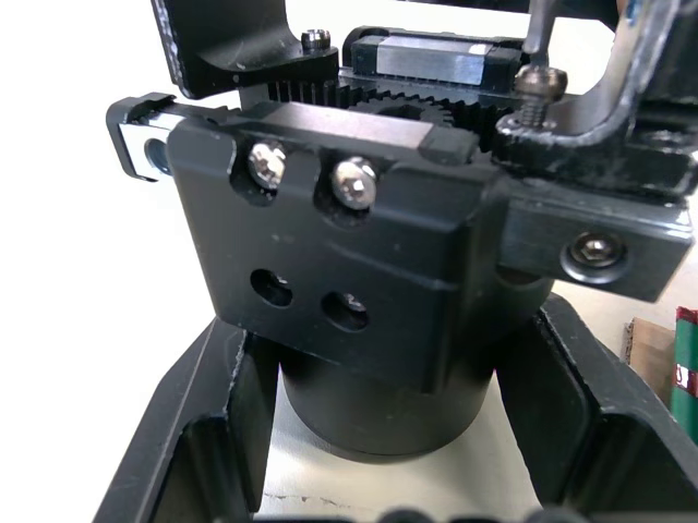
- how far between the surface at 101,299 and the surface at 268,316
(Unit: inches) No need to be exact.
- 3 inches
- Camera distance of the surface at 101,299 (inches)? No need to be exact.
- 5 inches
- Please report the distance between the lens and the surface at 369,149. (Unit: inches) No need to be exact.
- 2 inches
